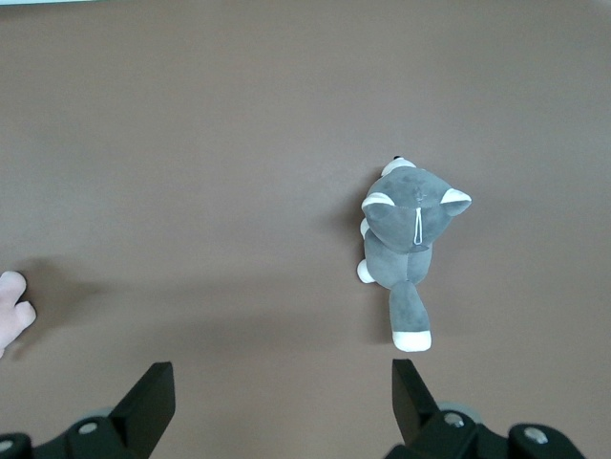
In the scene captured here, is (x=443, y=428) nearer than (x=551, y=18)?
Yes

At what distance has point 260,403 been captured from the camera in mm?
624

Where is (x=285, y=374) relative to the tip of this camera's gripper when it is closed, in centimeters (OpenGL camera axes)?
(-2.6, -18.2, -45.9)

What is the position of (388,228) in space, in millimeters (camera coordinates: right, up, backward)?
(104, 4, -480)

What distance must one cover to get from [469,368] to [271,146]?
50.2cm

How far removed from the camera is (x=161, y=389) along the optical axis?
0.137 m

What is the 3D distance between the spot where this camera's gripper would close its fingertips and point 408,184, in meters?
0.357

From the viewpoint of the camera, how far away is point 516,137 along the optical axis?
24.20 inches

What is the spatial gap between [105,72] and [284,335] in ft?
1.724

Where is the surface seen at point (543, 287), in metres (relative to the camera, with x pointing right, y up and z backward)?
(0.401, -0.096, -0.624)

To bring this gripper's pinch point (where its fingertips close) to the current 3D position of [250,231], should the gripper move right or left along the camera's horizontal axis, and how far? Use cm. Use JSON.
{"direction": "left", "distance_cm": 8.4}

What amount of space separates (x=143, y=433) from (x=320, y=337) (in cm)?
51.7

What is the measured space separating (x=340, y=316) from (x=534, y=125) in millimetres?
457

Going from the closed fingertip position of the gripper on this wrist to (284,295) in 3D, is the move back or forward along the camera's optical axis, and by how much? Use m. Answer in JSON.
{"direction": "forward", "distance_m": 0.454}

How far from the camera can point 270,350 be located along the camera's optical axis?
0.621 m

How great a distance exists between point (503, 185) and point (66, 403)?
0.823 meters

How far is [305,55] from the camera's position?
60.5 cm

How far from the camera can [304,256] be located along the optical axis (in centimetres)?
61.7

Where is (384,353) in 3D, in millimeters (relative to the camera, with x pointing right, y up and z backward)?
(129, -207, -624)

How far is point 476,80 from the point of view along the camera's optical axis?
0.610m

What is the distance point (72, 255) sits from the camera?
61.0cm

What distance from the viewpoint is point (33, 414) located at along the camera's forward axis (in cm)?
61.8

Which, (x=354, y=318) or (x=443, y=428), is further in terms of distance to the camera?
(x=354, y=318)

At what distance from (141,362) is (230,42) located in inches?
21.76
